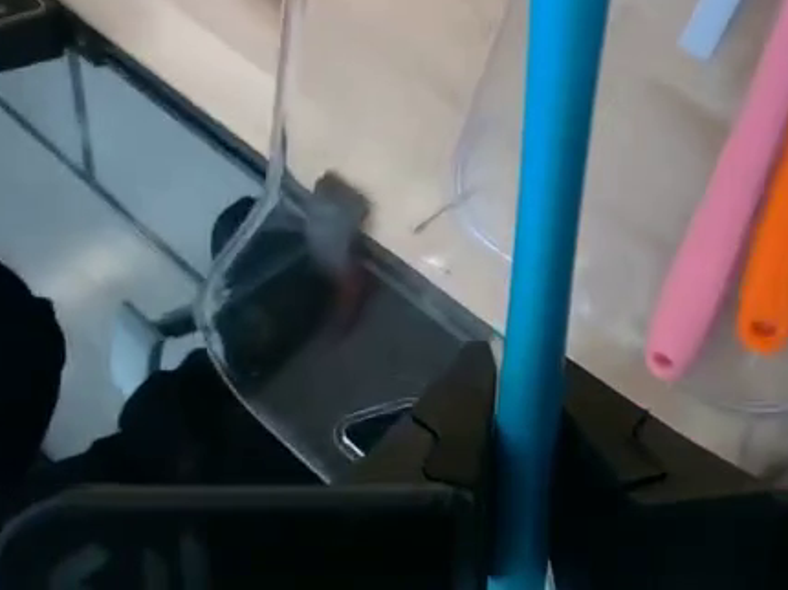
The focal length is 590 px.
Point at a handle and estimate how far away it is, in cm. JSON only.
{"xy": [691, 288], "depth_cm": 18.5}
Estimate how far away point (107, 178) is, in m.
2.191
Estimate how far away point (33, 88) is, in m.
2.206
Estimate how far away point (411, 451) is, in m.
0.065
